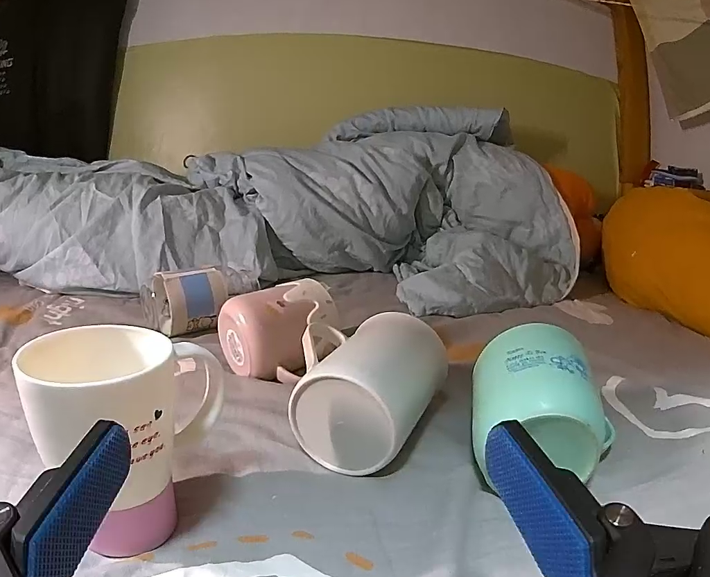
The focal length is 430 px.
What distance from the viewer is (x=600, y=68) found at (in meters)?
1.04

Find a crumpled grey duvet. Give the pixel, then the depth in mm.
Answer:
(241, 213), 685 mm

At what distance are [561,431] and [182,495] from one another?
0.722 feet

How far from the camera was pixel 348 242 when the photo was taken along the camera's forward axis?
0.74 meters

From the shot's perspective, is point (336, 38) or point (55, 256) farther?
point (336, 38)

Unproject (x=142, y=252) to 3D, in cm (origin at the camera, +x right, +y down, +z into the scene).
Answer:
(-31.7, -5.5, 58.2)

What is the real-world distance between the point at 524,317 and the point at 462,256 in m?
0.14

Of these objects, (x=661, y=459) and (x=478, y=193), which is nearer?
(x=661, y=459)

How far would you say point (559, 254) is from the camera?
2.459 feet

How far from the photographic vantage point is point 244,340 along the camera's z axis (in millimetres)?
354

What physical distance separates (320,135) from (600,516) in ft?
3.45

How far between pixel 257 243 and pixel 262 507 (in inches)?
19.28

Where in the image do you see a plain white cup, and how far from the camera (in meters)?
[366,394], 0.238 meters

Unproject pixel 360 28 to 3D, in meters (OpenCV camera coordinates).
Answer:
(0.029, -0.673, 0.958)

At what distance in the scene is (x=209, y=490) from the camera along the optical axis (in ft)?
0.74

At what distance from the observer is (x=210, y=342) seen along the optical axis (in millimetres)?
455

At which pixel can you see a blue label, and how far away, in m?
(193, 297), 0.472 m

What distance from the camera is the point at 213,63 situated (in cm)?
93.9

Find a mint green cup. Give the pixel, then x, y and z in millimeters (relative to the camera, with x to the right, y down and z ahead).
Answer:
[539,394], at (104, 57, 216)

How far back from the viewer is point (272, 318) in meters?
0.36

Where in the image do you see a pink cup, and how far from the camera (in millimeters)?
(269,331), 357 millimeters

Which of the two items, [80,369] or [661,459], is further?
[661,459]
